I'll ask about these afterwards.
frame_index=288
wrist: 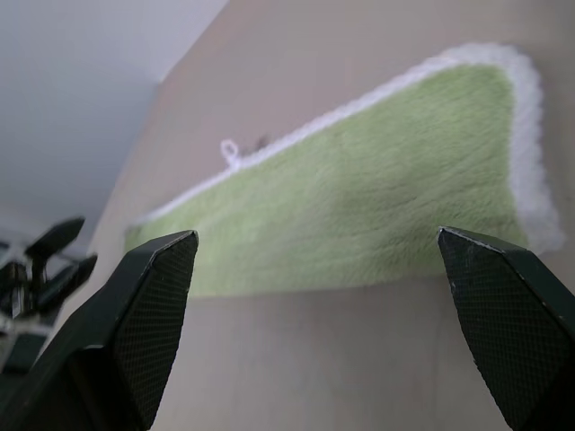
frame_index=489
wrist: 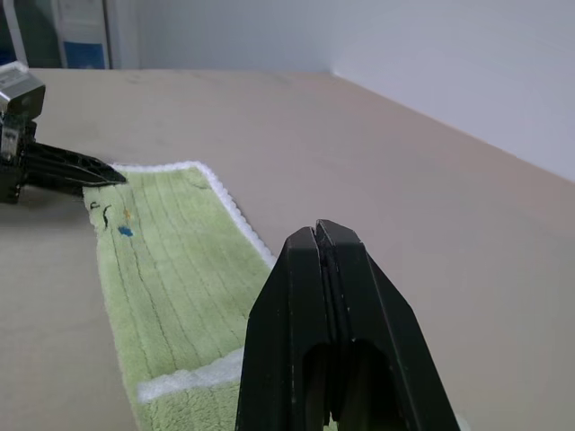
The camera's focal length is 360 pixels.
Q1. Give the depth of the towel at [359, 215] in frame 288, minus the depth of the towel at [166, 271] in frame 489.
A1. -7.7 cm

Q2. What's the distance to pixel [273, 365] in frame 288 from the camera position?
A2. about 18.2 cm

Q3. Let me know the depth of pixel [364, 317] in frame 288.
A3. about 14.6 cm

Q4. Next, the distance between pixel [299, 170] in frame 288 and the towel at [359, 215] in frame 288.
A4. about 6.7 cm

